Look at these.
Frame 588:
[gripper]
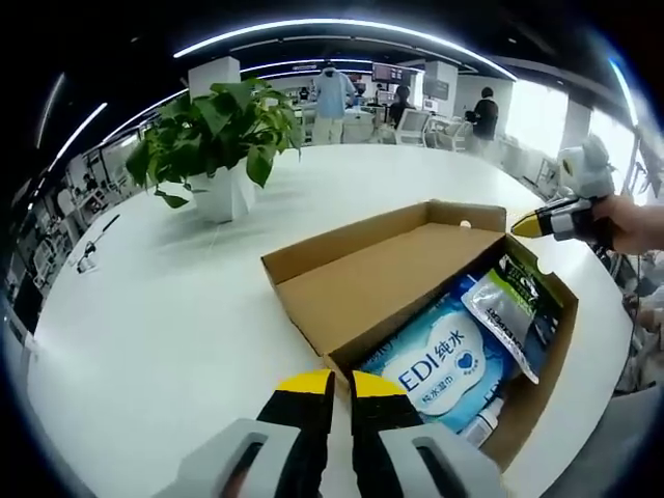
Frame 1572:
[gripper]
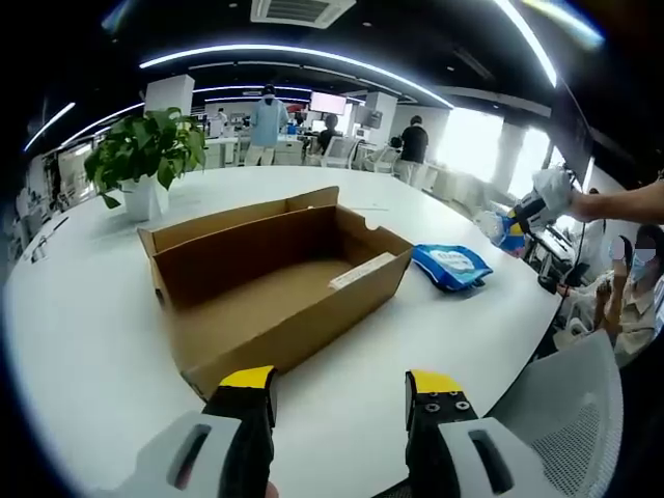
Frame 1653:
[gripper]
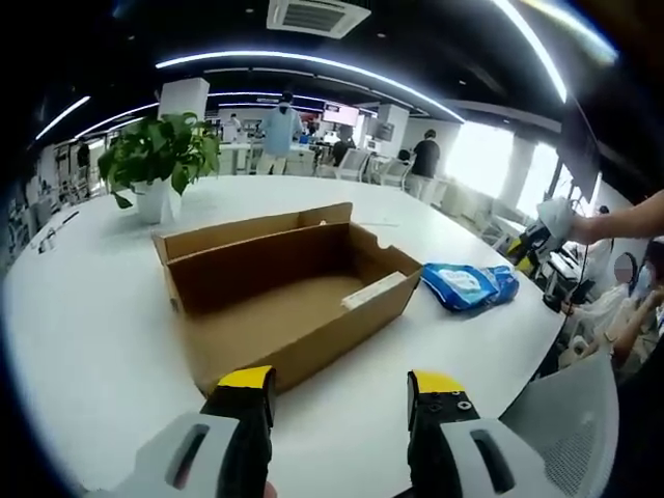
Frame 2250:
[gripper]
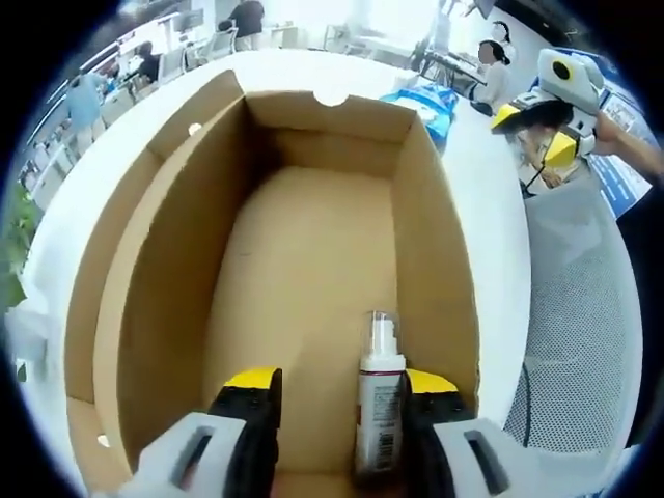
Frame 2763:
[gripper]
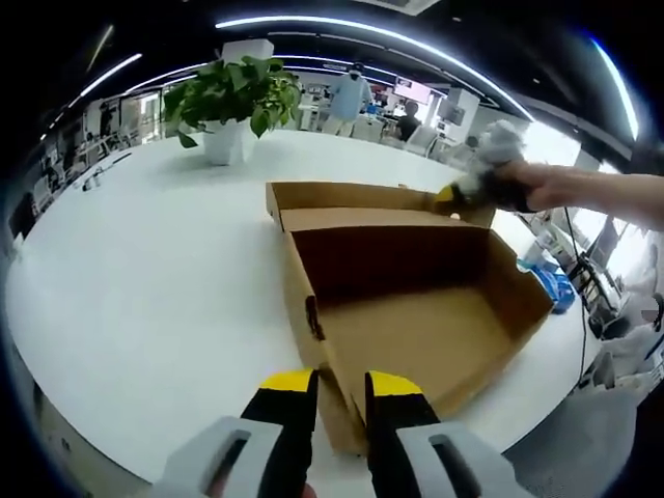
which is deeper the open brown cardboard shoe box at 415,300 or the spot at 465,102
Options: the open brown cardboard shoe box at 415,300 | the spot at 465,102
the spot at 465,102
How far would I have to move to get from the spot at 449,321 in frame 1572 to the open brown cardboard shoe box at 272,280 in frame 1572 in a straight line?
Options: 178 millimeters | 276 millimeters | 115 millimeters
276 millimeters
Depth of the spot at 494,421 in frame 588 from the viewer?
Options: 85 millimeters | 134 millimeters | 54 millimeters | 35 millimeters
134 millimeters
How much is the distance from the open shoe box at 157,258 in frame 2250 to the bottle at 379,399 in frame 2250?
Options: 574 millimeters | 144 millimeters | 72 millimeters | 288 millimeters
144 millimeters
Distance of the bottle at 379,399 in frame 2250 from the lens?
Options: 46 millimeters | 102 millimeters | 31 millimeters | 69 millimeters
102 millimeters
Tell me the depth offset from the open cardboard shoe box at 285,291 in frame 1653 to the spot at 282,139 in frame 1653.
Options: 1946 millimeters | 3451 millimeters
1946 millimeters
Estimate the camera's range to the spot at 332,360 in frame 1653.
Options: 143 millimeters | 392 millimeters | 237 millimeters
237 millimeters
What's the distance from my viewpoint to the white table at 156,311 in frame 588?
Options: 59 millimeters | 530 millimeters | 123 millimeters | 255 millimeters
255 millimeters
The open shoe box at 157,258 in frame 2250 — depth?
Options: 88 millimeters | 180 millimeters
88 millimeters
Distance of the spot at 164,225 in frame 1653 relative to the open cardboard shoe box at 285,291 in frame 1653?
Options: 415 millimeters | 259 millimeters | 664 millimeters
415 millimeters
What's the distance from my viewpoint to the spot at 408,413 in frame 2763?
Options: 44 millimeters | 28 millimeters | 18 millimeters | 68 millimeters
68 millimeters
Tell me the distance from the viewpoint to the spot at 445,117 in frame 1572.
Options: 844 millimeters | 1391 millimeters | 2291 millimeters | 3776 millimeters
3776 millimeters
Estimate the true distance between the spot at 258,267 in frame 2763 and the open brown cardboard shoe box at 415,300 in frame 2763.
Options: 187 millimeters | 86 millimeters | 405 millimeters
187 millimeters
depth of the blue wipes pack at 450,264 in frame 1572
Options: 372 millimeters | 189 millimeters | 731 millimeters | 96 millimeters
372 millimeters
